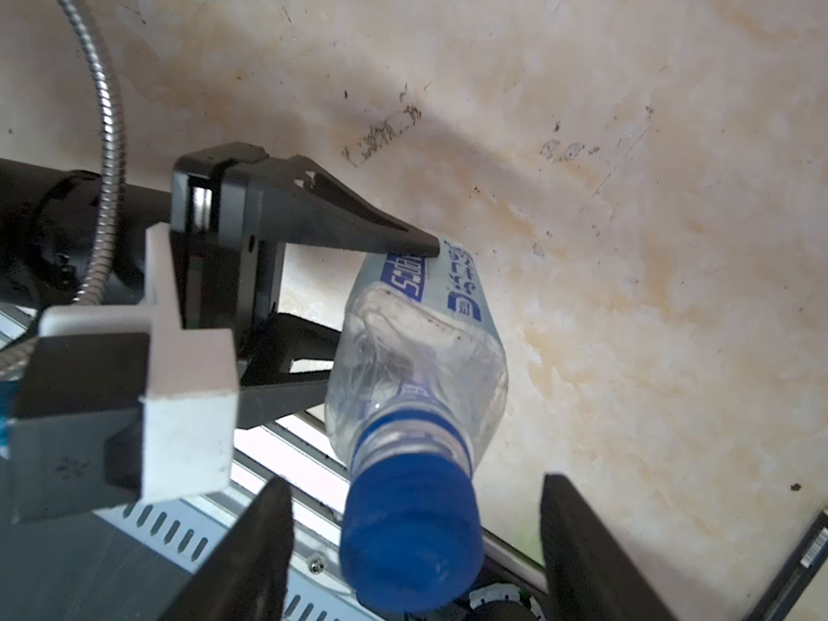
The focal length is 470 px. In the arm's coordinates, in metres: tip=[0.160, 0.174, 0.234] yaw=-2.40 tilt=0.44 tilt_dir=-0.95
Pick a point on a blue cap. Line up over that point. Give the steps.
Blue cap: at (410, 543)
Where the gripper would land: (420, 502)
Error right in the image: about -0.002 m
Error up in the image: about -0.005 m
Image right, in the arm's axes = (cos(yaw), sin(yaw)) = (cos(-2.40), sin(-2.40)) = (-0.737, -0.675)
Image up, in the arm's axes = (-sin(yaw), cos(yaw)) = (0.675, -0.737)
Move = error right * image right + error up * image up = -0.002 * (-0.737, -0.675) + (-0.005) * (0.675, -0.737) = (-0.002, 0.005) m
New position = tip + move = (0.160, 0.174) + (-0.002, 0.005) = (0.158, 0.179) m
Length of the move = sqrt((-0.002)^2 + 0.005^2) = 0.005 m
Lined up already (within 0.02 m)? 0.005 < 0.02, so yes
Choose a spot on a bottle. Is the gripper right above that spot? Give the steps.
Bottle: at (415, 398)
Where the gripper would land: (420, 502)
Error right in the image: about 0.001 m
Error up in the image: about 0.011 m
Image right, in the arm's axes = (cos(yaw), sin(yaw)) = (cos(-2.40), sin(-2.40)) = (-0.737, -0.675)
Image up, in the arm's axes = (-sin(yaw), cos(yaw)) = (0.675, -0.737)
Move = error right * image right + error up * image up = 0.001 * (-0.737, -0.675) + 0.011 * (0.675, -0.737) = (0.007, -0.009) m
New position = tip + move = (0.160, 0.174) + (0.007, -0.009) = (0.167, 0.165) m
Length of the move = sqrt(0.007^2 + (-0.009)^2) = 0.011 m
Lined up (within 0.02 m)? 0.011 < 0.02, so yes
